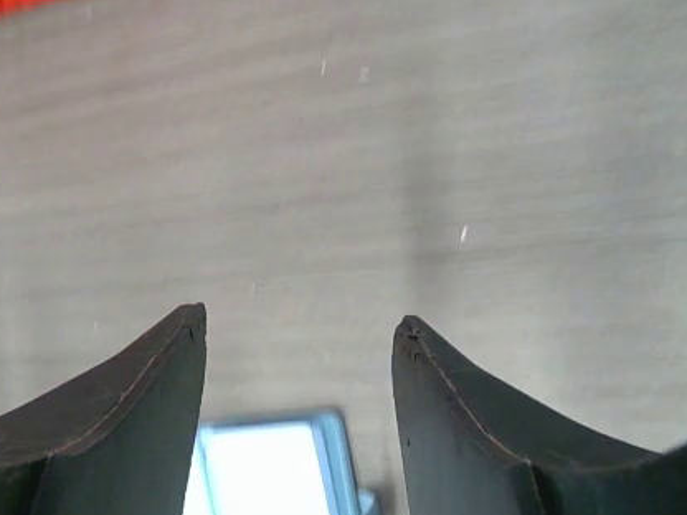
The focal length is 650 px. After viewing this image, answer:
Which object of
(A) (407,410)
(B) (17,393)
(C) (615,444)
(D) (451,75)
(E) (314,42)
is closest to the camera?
(C) (615,444)

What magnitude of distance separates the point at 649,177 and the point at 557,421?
8.64 inches

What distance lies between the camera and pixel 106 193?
0.37m

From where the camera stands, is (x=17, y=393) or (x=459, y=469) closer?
(x=459, y=469)

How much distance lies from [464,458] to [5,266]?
0.39 metres

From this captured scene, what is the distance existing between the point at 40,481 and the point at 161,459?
1.87 inches

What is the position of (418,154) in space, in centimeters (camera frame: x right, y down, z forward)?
(3.5, -4.9, 30.6)

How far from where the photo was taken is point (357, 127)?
316 millimetres

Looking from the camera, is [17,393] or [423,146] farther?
[17,393]

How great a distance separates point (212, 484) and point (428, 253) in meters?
0.17

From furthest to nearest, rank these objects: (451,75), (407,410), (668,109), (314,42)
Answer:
(314,42) → (451,75) → (668,109) → (407,410)

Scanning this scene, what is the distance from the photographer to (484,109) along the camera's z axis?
0.30m

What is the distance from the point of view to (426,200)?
306 millimetres

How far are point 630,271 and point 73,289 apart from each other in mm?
299

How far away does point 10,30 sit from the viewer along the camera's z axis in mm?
385

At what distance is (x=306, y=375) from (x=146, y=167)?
0.15 meters

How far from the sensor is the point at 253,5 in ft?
1.08

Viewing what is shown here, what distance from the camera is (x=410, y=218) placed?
1.014 ft

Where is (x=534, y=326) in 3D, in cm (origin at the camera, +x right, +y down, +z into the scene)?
(8.4, 3.0, 29.3)

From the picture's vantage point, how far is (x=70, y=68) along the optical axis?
37.1 cm

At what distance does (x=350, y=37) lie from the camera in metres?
0.31

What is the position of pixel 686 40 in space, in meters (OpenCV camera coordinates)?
(0.140, -0.089, 0.268)

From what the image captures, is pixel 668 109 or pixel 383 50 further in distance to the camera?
pixel 383 50
